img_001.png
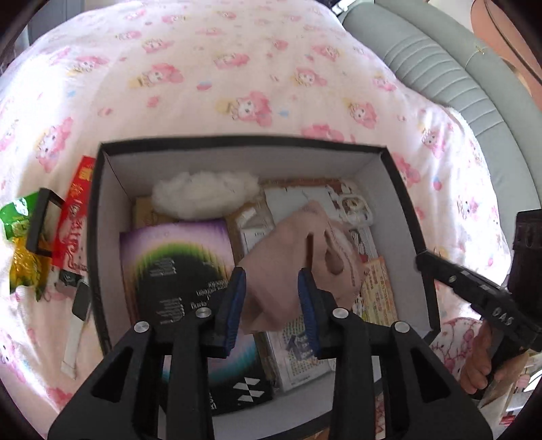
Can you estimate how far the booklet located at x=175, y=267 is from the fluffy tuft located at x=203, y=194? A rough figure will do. Approximately 63 mm.
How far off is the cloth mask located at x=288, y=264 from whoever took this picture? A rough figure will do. About 146 mm.
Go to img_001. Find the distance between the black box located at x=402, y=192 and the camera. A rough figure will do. Estimated at 191 mm.
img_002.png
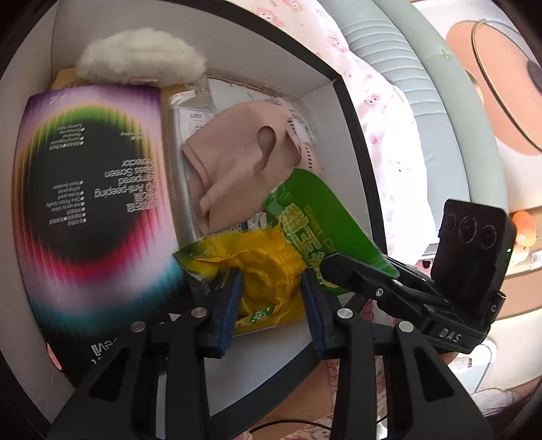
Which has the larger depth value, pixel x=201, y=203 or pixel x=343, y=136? Pixel x=343, y=136 is further away.
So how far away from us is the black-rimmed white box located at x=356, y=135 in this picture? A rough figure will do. Roughly 217 mm.
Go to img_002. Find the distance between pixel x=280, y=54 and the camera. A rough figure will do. It's about 164 mm away.
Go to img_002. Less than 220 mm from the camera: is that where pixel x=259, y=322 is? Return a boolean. true
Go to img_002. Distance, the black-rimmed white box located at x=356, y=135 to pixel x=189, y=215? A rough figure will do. 203 mm or so.
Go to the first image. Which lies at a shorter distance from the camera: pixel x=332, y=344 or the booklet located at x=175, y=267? Should be pixel x=332, y=344.
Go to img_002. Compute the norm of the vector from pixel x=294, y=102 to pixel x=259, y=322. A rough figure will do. 268 mm
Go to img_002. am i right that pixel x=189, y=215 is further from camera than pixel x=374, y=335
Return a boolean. true
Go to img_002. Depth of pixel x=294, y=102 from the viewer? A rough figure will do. Estimated at 253 mm.
